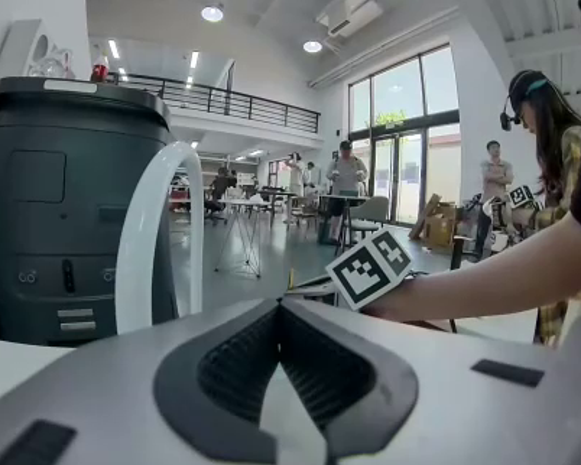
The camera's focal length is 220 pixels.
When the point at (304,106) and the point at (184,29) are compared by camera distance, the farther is the point at (304,106).
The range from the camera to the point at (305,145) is 20.5ft.
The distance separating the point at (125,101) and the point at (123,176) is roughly 0.6ft.
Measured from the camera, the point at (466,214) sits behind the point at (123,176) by 9.6ft.
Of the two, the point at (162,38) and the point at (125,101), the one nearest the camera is the point at (125,101).
